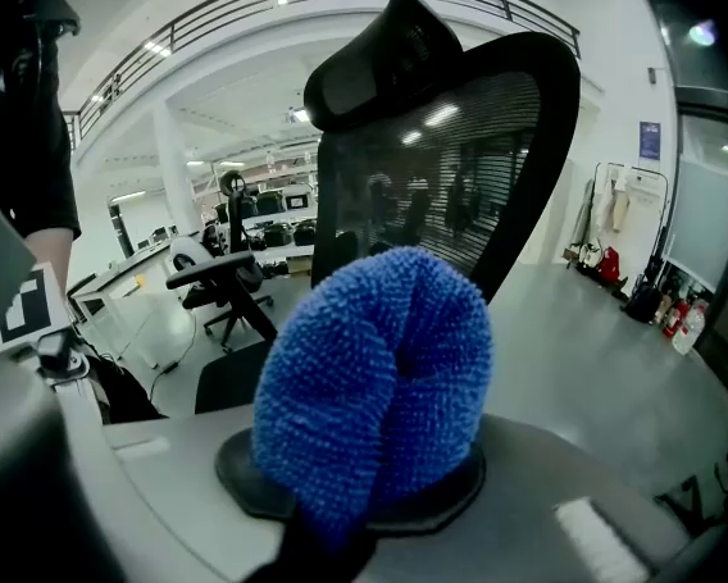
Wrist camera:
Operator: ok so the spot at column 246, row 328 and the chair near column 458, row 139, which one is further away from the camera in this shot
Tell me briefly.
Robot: The spot at column 246, row 328 is deeper.
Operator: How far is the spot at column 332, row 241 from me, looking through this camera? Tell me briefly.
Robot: Close to 42.4 cm.
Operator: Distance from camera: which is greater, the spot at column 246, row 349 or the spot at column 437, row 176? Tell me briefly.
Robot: Looks like the spot at column 246, row 349.
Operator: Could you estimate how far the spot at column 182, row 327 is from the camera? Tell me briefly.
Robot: About 145.9 cm from the camera.
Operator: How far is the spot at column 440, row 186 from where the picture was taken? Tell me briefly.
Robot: Approximately 20.2 cm.
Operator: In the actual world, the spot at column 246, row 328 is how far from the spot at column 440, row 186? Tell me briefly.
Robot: The distance is about 171.0 cm.
